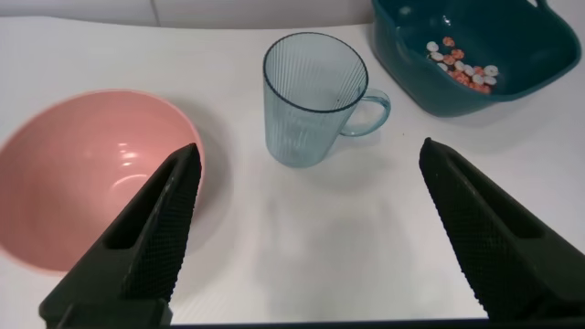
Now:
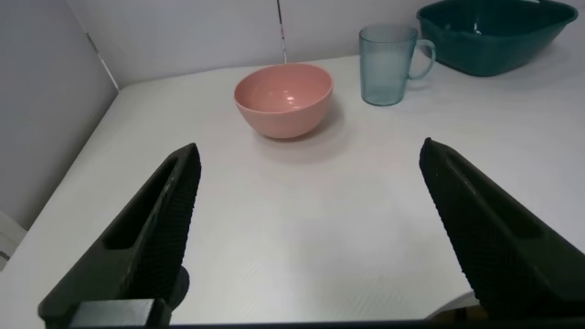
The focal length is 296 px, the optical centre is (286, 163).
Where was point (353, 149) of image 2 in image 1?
[241, 270]
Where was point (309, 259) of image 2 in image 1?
out of view
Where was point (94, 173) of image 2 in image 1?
out of view
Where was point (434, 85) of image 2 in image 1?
[376, 122]
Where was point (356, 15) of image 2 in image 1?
out of view
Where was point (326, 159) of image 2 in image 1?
[196, 295]
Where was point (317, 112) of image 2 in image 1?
hidden
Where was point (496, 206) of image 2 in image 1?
on the gripper
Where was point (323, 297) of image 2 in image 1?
out of view
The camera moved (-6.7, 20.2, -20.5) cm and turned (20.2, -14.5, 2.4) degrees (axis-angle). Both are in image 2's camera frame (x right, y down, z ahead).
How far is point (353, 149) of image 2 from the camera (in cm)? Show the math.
Same point in image 1: (241, 270)
Lens distortion: small
Without the rotation = (241, 270) rotated by (-20.2, 14.5, -2.4) degrees = (324, 412)
Disparity in y = 412 − 149 = 263 px
Pixels from centre = 412 − 163 = 249 px
Depth = (focal length × move down − pixels from centre × move ahead) / disparity = (296 × 20.2 − 249 × (-20.5)) / 263 = (5979.2 − (-5104.5)) / 263 = 11083.7 / 263 = 42.1 cm
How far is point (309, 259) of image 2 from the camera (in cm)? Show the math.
Same point in image 1: out of view, so can't triangulate
Depth ≈ 30.3 cm
